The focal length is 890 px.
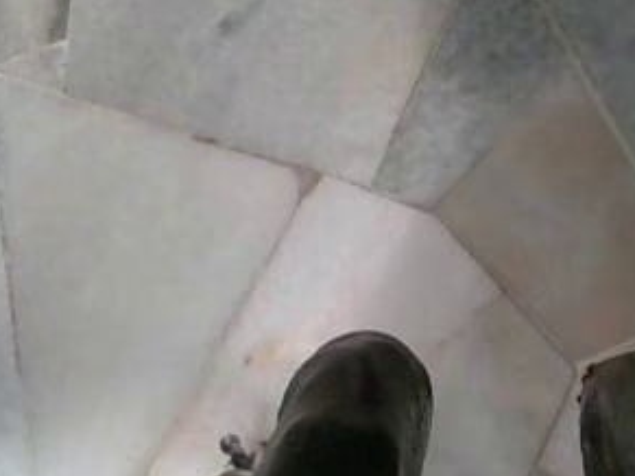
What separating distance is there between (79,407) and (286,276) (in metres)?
0.178

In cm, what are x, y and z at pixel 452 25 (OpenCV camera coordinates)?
(9.9, -15.4, 65.4)

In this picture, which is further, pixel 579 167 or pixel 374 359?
pixel 579 167

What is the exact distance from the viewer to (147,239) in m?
0.663

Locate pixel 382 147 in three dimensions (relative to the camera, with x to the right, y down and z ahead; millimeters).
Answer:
(48, -65, 654)

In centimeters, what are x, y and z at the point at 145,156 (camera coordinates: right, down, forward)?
(-12.2, -5.7, 66.7)

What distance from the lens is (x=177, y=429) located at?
0.651 m

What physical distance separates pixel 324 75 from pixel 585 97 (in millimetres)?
192

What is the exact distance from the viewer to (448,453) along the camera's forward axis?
63.5 centimetres

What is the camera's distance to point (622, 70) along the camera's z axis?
0.640m

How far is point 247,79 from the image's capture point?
2.181 feet

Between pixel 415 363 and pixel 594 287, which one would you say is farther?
pixel 594 287

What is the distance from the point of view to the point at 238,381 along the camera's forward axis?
0.650 meters

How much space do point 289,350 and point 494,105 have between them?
23.4 cm

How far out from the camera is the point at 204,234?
660 mm

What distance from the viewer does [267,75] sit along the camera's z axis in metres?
0.664

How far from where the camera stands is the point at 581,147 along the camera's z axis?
2.099 ft

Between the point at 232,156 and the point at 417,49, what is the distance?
0.156 m

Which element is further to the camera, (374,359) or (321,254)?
(321,254)

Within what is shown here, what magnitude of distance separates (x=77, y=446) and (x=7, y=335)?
3.73 inches

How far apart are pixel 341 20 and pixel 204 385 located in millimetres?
283
